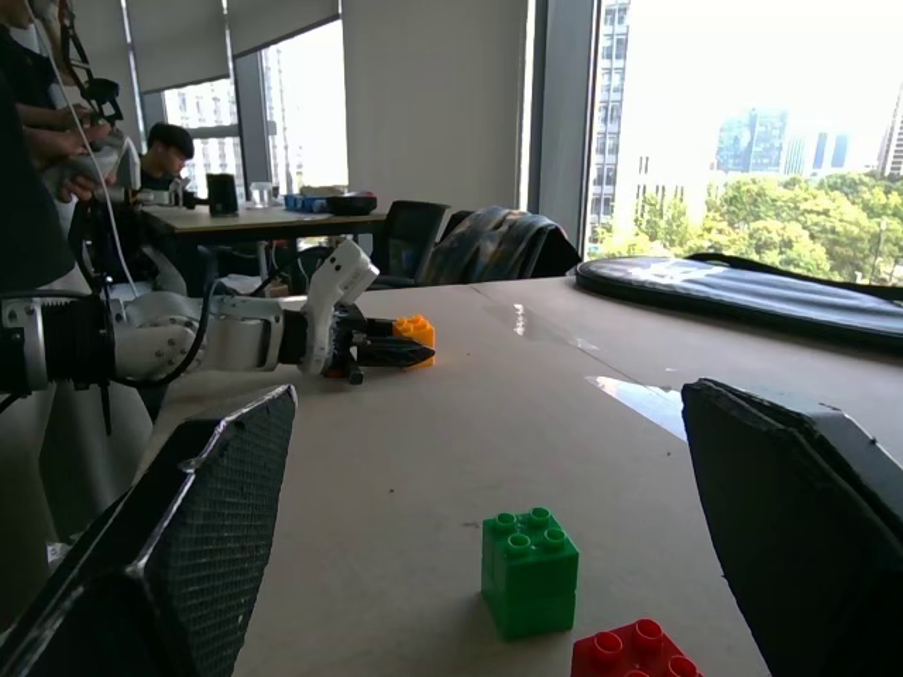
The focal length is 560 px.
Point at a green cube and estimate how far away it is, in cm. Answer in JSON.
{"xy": [531, 557], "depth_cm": 22.3}
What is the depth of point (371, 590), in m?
0.25
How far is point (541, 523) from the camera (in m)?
0.24
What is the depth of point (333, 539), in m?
0.29
